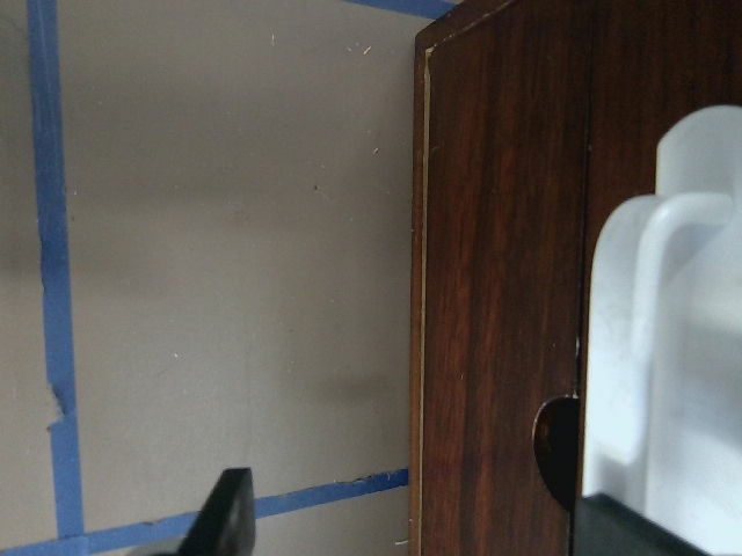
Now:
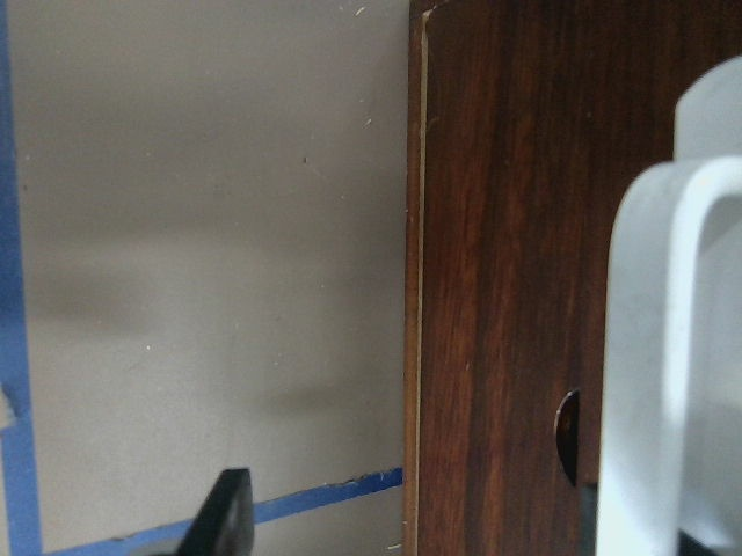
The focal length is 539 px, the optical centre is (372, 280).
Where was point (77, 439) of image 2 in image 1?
[114, 434]
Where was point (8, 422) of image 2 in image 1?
[57, 418]
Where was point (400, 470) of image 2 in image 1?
[406, 471]
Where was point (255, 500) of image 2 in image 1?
[268, 495]
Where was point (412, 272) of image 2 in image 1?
[416, 288]
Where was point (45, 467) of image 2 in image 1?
[87, 457]
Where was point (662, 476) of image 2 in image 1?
moved
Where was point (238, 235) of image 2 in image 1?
[255, 256]
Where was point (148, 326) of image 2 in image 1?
[176, 336]
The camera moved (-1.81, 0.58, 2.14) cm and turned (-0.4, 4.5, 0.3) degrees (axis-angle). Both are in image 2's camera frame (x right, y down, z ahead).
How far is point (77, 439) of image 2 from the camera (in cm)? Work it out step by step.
Same point in image 1: (114, 434)
Lens distortion: small
Without the rotation = (114, 434) rotated by (0.4, -4.5, -0.3) degrees = (61, 438)
Shift in x = 61 - 77 = -16 px
Pixels from centre = 61 - 372 = -311 px
Depth = (focal length * move right - pixels from centre * move ahead) / shift = (539 * (-1.81) - (-311) * 2.14) / (-16) = (-975.59 - (-665.54)) / (-16) = -310.05 / (-16) = 19.4 cm
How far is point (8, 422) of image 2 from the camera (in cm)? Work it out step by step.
Same point in image 1: (57, 418)
Lens distortion: small
Without the rotation = (57, 418) rotated by (0.4, -4.5, -0.3) degrees = (-1, 423)
Shift in x = -1 - 8 = -9 px, too small to triangulate
Estimated depth ≈ 18.5 cm
